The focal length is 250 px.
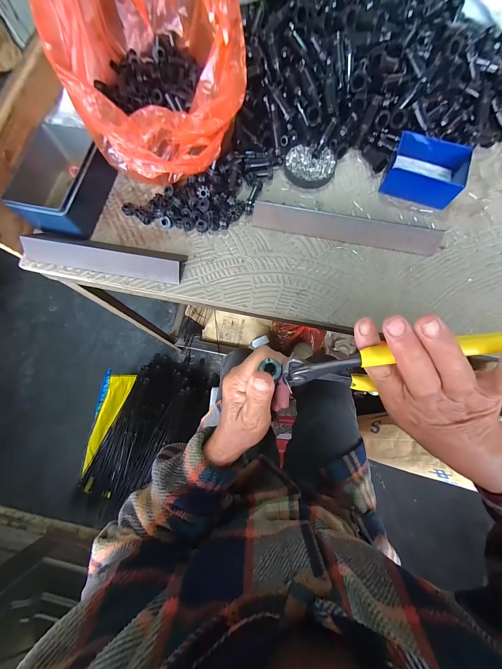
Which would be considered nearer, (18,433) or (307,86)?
(307,86)

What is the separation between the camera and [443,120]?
0.451 meters

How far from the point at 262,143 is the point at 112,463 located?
1.213m

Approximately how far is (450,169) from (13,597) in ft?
5.121

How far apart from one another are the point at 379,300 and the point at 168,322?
1074 mm

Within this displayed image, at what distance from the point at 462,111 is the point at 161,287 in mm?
607

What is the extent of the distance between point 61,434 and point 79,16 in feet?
4.956

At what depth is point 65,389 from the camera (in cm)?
122.6

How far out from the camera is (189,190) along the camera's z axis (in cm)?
39.8

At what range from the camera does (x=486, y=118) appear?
43.6 cm

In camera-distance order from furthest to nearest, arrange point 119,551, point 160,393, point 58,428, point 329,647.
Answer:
point 58,428, point 160,393, point 119,551, point 329,647

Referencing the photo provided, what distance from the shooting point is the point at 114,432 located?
3.507ft

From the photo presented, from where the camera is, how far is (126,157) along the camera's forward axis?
0.315 meters

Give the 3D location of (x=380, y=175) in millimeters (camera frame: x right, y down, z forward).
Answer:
(225, -275, 439)

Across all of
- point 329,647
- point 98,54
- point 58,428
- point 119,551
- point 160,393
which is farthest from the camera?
point 58,428

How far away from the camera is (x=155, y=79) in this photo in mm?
393

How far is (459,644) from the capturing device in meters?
0.174

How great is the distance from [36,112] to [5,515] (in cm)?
156.0

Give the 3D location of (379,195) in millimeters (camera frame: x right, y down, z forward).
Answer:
(215, -231, 422)

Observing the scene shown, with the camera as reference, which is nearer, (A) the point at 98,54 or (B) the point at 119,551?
(B) the point at 119,551

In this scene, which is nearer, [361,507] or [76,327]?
[361,507]

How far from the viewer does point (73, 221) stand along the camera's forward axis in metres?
0.367

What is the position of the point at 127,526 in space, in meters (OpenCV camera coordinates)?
(-0.137, 0.214, 0.269)
